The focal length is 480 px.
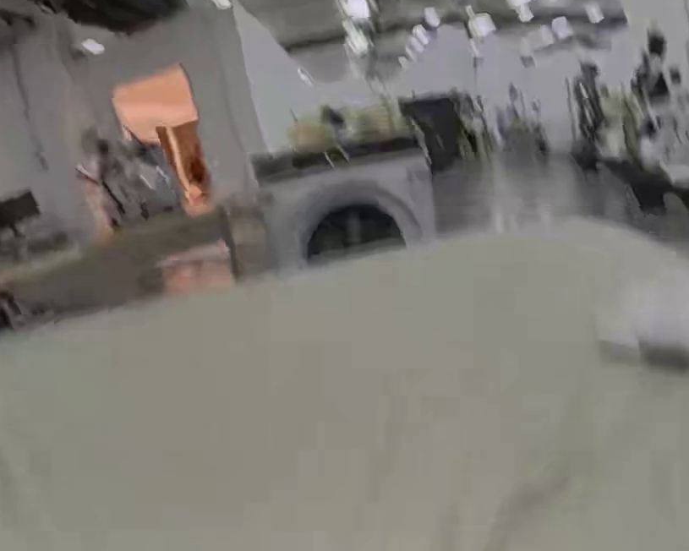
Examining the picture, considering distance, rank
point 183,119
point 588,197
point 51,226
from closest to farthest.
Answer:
point 588,197 < point 51,226 < point 183,119

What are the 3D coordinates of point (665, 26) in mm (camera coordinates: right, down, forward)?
(4079, -3418, 4888)

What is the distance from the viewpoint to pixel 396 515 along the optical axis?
1.139 feet

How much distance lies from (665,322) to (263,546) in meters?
0.49

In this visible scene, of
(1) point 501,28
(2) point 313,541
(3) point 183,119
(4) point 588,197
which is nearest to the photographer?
(2) point 313,541

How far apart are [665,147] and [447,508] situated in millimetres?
4481

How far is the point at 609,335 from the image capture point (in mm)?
530

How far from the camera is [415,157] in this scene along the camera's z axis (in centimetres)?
161.5

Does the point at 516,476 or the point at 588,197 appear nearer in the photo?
the point at 516,476

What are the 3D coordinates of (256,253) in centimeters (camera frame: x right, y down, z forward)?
(-31.6, -8.2, 172.8)

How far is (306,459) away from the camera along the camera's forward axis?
1.438 ft

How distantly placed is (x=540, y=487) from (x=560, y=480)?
0.063 feet

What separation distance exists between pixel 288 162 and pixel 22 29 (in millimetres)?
5739

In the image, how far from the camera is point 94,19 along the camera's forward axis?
16.576 feet

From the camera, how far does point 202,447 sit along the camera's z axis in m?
0.49

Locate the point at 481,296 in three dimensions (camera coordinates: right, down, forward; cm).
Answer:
(22.0, 2.9, 75.6)

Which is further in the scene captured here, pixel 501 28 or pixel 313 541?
pixel 501 28

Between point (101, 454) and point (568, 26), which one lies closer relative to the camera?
point (101, 454)

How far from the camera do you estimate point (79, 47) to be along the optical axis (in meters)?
5.92

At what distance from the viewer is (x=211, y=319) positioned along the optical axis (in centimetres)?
89.5

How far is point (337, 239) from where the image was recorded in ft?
5.71

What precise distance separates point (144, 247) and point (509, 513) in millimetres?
1275

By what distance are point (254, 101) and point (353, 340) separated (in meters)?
6.20
